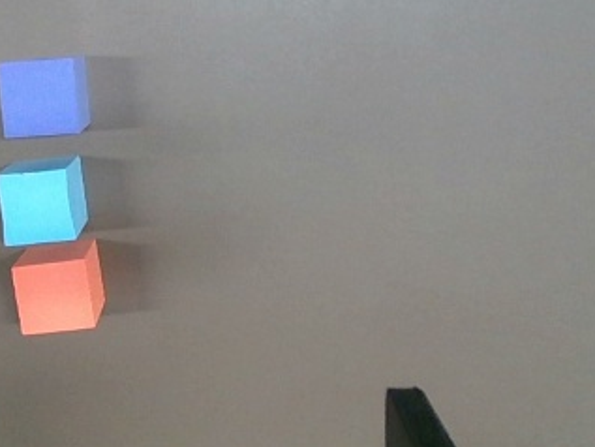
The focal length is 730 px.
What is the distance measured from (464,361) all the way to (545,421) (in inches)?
4.07

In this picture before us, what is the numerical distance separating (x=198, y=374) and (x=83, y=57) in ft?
1.026

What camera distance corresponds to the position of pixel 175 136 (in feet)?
2.079

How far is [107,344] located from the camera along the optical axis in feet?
2.232

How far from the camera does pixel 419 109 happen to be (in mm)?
652

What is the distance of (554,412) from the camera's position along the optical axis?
748mm

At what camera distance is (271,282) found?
681mm

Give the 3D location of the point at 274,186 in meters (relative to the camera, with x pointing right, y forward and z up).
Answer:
(-0.021, 0.656, 0.034)

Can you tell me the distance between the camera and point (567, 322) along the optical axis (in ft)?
2.373

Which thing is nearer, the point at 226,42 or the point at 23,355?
the point at 226,42

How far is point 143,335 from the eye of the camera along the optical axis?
0.682m

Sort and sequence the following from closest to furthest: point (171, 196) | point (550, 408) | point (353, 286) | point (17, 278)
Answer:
point (17, 278) < point (171, 196) < point (353, 286) < point (550, 408)

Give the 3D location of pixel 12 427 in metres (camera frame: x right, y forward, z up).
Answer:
(-0.273, 0.693, -0.194)

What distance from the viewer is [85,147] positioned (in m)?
0.627

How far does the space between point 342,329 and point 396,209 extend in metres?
0.124

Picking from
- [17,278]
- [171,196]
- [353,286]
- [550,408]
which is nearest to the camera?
[17,278]

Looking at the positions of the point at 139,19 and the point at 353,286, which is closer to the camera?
the point at 139,19

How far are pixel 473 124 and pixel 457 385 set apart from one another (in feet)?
0.821

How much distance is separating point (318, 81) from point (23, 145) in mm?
267

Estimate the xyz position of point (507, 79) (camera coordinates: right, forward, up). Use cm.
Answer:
(18.5, 65.3, 12.8)

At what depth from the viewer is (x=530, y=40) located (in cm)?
64.5

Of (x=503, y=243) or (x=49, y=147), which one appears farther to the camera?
(x=503, y=243)

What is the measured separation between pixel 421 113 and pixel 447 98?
1.04 inches
